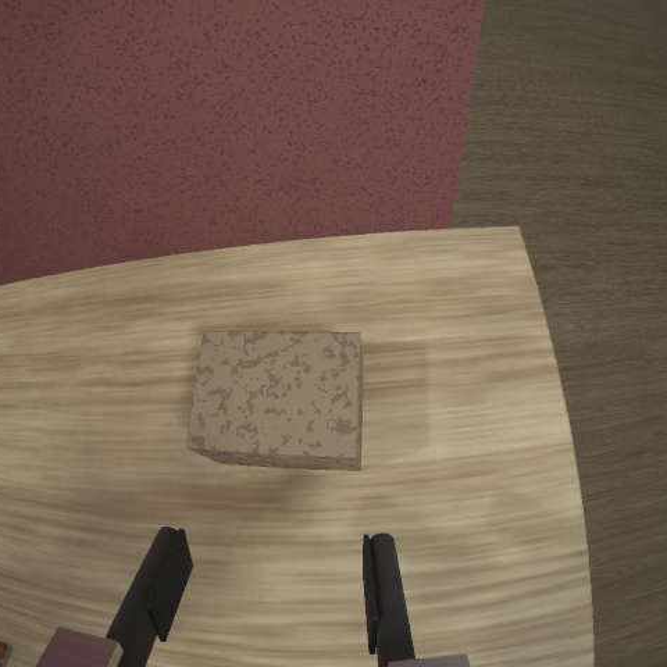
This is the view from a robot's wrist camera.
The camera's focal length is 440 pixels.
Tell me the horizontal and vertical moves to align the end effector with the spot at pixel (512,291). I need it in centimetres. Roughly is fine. 13cm right, 7cm up.
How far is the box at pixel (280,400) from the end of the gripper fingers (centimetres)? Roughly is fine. ~7cm.
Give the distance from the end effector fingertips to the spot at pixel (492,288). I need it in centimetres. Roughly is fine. ~20cm.
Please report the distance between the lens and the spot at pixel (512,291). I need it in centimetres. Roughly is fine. ~26cm.
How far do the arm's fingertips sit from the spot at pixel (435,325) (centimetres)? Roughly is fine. ~16cm.
